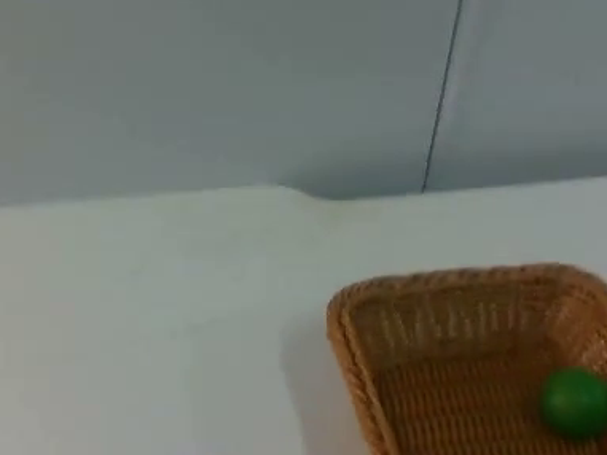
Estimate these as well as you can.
How much distance separates the camera from pixel (268, 132)?
Pixel (268, 132) sits about 79.6 centimetres away.
Tell me the distance between the camera and pixel (475, 422).
Maybe 62.3 centimetres.
Need depth of pixel (422, 312) from the camera.
Looks like 64.7 centimetres.
Which of pixel (591, 369) and pixel (155, 97) is at the greater distance from the camera?
Probably pixel (155, 97).
How long would a straight line from pixel (430, 113) to pixel (155, 97) be?
About 22.8 centimetres apart.
Guess how far pixel (430, 113) is from the lens.
81.5 centimetres.
